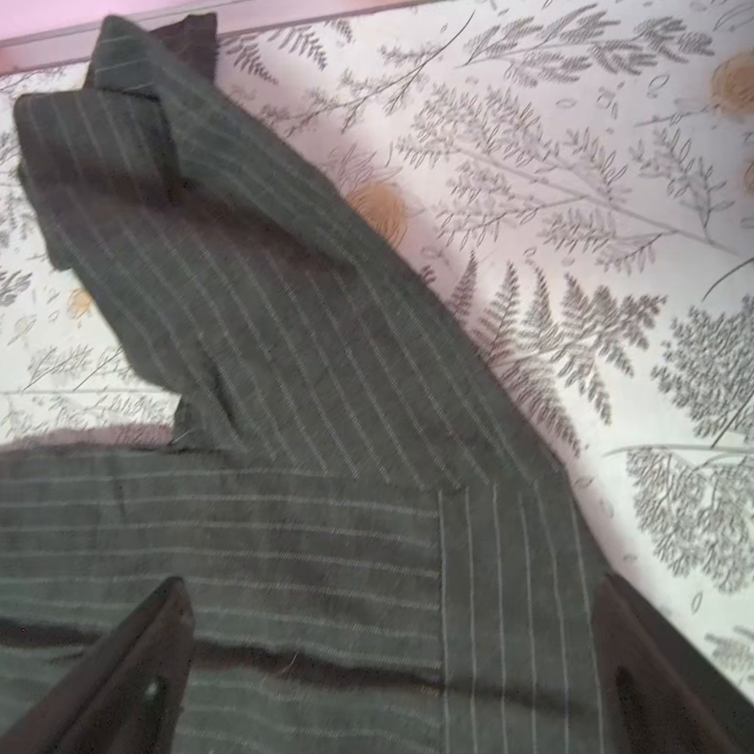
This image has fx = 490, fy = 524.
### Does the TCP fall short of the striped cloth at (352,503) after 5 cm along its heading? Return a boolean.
true

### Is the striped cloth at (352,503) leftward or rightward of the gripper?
Measured against the claw, the striped cloth at (352,503) lies left.

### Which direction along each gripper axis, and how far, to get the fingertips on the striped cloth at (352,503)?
Measured from the fingertips in the gripper frame, the striped cloth at (352,503) lies 1.6 cm to the left, 8.5 cm down and 10.9 cm forward.

